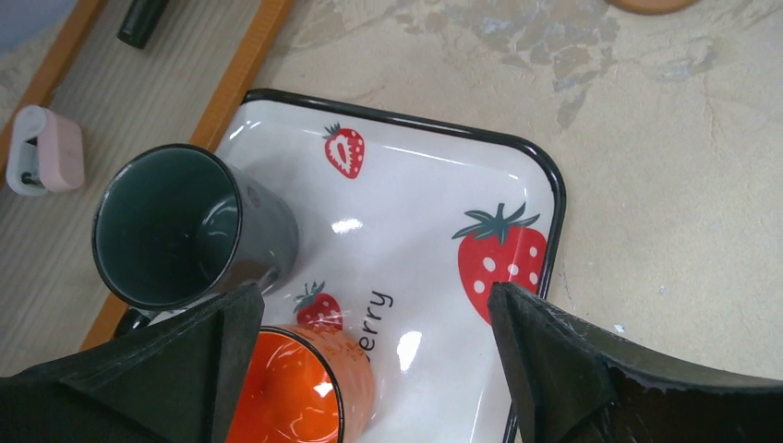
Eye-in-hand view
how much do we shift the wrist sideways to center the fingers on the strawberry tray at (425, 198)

Maybe 2.7 cm right.

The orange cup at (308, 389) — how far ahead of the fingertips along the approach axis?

Something like 1.6 cm.

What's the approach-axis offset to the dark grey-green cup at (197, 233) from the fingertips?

Close to 11.0 cm.

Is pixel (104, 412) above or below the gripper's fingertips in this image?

Pixel (104, 412) appears below the gripper's fingertips in the image.

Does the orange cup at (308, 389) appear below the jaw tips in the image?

Yes.

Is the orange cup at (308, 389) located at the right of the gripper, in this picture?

no

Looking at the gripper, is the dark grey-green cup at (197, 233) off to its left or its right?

From what I can see, left.

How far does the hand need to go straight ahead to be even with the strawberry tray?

12.2 cm along the approach axis.

